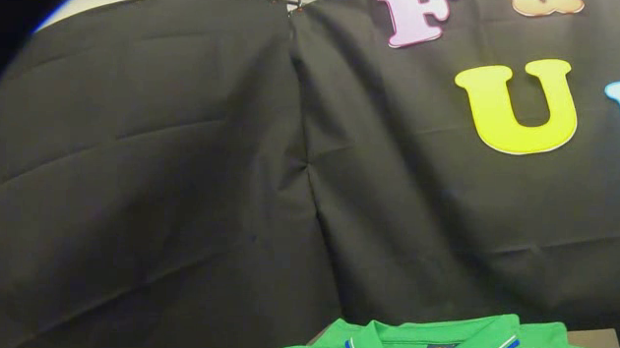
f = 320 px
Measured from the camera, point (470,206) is 77.9cm away.
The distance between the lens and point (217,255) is 70.5cm.
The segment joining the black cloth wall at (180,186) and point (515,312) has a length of 95.0cm.
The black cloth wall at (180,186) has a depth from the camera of 69.0cm.
